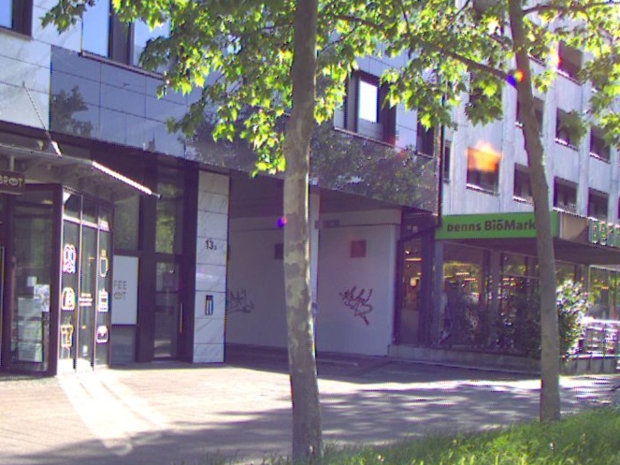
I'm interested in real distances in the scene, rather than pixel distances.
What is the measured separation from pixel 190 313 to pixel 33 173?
23.6 ft

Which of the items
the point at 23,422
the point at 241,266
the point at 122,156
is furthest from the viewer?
the point at 241,266

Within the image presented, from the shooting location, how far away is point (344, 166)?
77.4ft

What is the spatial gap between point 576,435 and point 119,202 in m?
12.7

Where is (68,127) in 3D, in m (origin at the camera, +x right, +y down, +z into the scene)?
(-4.24, -1.82, 16.11)

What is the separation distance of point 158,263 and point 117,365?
10.0 feet

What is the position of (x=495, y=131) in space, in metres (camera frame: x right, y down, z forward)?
(6.46, -3.45, 36.58)

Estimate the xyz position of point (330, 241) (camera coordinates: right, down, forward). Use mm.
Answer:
(551, 299, 29265)

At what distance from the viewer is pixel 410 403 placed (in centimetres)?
1465

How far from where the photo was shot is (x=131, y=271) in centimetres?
1927

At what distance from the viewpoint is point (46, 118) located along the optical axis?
15.8 metres

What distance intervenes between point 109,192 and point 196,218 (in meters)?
3.90

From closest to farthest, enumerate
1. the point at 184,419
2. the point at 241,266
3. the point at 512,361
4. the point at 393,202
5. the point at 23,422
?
the point at 23,422
the point at 184,419
the point at 512,361
the point at 393,202
the point at 241,266

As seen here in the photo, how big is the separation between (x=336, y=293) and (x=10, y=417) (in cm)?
1924

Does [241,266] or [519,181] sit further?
[519,181]

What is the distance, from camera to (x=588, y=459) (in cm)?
877

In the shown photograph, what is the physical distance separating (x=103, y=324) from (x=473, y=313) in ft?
42.2

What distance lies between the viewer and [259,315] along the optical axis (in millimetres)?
30529

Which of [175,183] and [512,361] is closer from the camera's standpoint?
[175,183]

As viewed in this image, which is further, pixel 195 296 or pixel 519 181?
pixel 519 181

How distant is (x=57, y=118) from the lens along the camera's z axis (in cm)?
1596

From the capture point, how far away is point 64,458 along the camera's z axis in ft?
26.1

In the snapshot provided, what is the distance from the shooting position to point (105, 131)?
666 inches
